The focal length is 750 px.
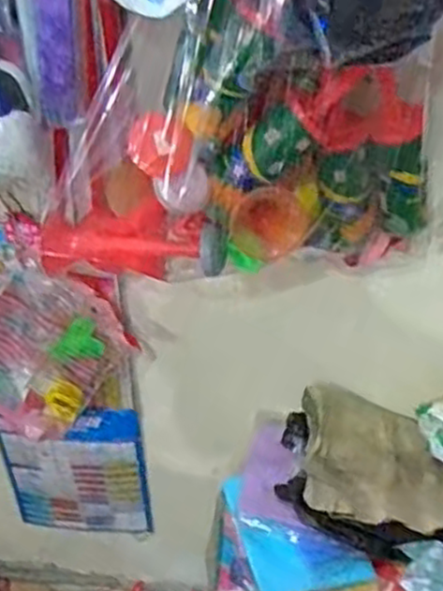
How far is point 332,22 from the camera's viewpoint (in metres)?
0.625

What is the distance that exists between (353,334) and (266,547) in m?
0.314

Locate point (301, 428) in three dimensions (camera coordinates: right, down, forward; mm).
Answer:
(109, 183, 1018)

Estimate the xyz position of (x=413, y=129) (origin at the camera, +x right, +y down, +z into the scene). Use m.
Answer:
(0.180, -0.154, 0.732)

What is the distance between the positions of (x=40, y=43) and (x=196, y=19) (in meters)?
0.159

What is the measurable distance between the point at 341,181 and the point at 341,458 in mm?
434

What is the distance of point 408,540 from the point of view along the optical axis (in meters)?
0.951

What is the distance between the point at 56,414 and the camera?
103.1cm

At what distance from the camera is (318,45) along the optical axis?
2.034 feet

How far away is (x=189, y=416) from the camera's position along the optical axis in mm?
1157

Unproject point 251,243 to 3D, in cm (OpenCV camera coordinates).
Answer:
(2.9, -5.0, 75.9)

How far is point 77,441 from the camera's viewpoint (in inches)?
46.52

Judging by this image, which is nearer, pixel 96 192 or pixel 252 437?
pixel 96 192

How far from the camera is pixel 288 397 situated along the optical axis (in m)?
1.107

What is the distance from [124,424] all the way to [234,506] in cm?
25.0

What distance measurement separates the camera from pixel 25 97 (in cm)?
70.7

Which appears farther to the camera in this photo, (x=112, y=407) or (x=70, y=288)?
(x=112, y=407)

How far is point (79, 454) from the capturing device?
120.3 centimetres

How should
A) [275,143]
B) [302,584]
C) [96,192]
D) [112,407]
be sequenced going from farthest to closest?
[112,407], [302,584], [96,192], [275,143]

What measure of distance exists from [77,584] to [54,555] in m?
0.077

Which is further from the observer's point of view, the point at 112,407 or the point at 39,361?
the point at 112,407

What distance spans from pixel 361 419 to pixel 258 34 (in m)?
0.625

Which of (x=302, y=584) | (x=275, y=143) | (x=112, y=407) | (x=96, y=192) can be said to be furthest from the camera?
(x=112, y=407)
